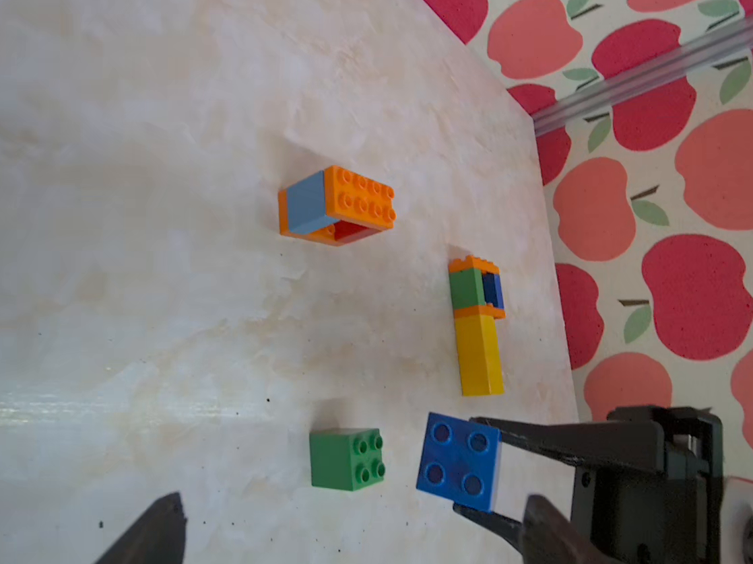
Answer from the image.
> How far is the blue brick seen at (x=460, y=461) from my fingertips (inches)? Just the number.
4.3
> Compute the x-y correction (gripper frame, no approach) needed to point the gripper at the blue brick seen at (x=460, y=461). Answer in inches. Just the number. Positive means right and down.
(1.8, 2.7)
